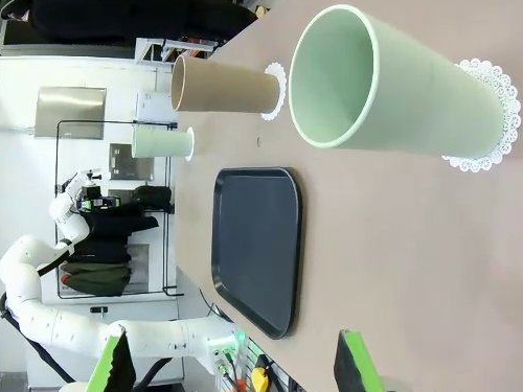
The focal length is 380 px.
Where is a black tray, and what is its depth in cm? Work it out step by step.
Position in the image: (257, 210)
Edge pixels: (253, 322), (259, 169)
Size in pixels = √((259 − 253)² + (322 − 169)²) = 153 px
Actual size ≈ 26.3 cm
Distance from the camera = focal length × actual size / size in pixels = 380 × 26.3 / 153 = 65.3 cm
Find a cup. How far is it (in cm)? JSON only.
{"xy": [400, 108], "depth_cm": 17.9}
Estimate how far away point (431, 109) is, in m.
0.189
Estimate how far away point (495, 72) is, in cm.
23.2
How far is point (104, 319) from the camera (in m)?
4.230
